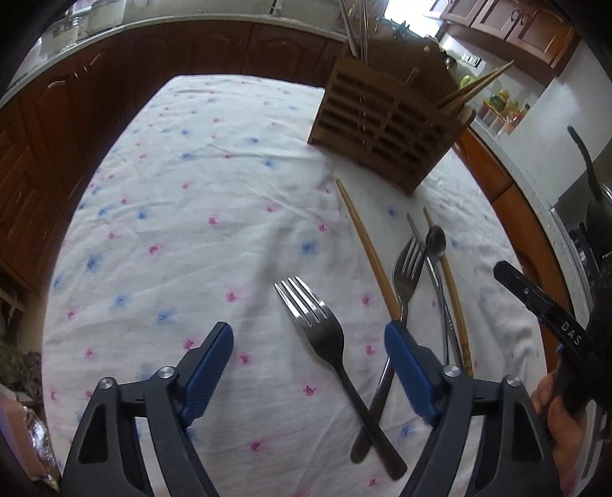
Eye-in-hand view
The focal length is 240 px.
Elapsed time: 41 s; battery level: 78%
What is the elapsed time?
The elapsed time is 41 seconds.

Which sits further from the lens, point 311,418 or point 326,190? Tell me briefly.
For point 326,190 versus point 311,418, the deeper object is point 326,190.

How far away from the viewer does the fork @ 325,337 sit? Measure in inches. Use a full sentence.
In this image, the depth of the fork @ 325,337 is roughly 7.0 inches.

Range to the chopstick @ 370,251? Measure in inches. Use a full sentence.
The camera's distance to the chopstick @ 370,251 comes out to 9.5 inches.

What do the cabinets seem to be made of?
Brown wood

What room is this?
Kitchen

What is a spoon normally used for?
Scooping and eating food

